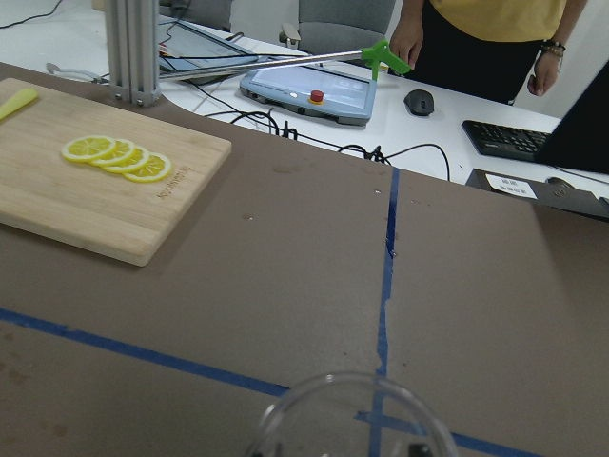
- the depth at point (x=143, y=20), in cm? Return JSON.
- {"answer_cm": 56.4}
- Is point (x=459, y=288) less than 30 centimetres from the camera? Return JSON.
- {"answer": false}
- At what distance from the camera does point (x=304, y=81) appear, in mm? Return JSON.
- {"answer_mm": 1030}
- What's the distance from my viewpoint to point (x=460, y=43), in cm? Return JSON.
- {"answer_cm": 120.7}
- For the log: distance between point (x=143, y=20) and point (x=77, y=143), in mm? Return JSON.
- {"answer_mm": 183}
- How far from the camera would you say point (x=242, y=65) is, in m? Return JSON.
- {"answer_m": 1.008}
